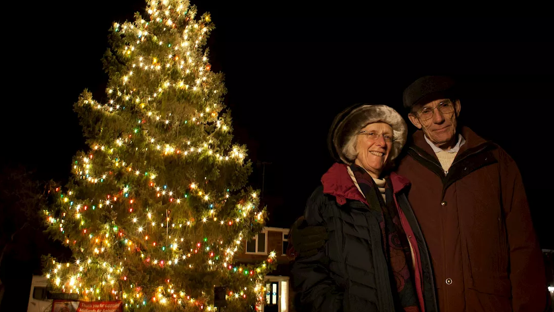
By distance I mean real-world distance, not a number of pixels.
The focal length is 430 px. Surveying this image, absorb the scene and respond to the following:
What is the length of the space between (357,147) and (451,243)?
814 mm

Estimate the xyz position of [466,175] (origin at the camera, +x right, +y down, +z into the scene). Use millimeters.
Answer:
(1110, 113, 2525)

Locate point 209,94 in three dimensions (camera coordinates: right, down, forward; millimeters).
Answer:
(-1954, -1779, 12630)

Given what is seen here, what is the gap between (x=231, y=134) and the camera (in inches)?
488

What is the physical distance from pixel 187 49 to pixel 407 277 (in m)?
11.5

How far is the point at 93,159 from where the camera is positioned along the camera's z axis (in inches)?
457

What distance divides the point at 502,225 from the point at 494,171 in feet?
1.06

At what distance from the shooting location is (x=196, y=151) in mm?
11451

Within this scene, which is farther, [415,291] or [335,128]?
[335,128]

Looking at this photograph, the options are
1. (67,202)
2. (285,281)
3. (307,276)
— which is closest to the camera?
(307,276)

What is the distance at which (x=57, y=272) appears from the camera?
11300 mm

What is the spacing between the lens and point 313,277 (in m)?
2.17

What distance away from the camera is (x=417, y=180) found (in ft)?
8.79

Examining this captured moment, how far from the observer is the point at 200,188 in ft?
38.0

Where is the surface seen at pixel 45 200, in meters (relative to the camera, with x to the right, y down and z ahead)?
(-11.50, 2.21, 21.80)

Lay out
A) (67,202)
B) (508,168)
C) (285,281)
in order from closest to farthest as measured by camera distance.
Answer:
1. (508,168)
2. (67,202)
3. (285,281)

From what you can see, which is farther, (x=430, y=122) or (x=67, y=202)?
(x=67, y=202)

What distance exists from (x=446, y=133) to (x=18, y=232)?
2447 centimetres

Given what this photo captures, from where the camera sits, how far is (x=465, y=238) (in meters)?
2.38

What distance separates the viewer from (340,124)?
2.88 m

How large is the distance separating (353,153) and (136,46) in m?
10.8

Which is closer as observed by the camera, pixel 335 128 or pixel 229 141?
pixel 335 128

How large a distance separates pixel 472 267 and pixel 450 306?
24 centimetres
